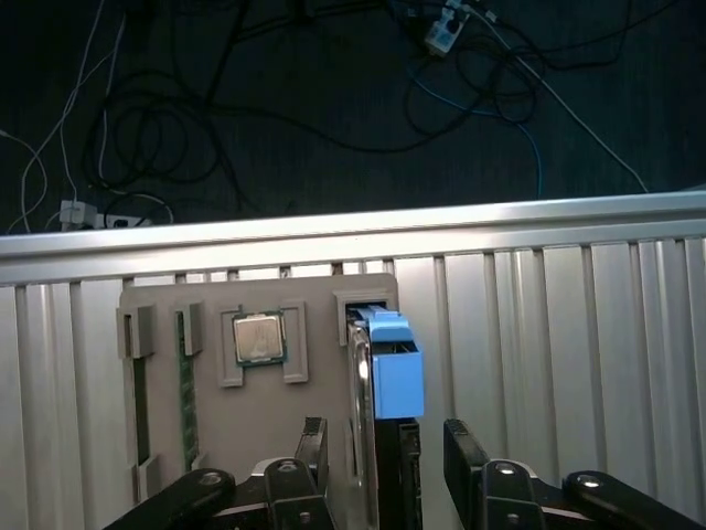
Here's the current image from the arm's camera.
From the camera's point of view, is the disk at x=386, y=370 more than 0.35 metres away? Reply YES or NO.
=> NO.
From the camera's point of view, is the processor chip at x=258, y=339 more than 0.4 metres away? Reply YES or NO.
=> NO.
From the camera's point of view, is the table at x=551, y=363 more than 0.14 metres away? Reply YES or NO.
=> YES.
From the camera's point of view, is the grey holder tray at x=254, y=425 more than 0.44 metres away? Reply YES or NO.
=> NO.
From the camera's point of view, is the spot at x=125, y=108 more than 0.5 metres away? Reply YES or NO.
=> YES.
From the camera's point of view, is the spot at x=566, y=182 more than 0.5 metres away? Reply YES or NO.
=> YES.
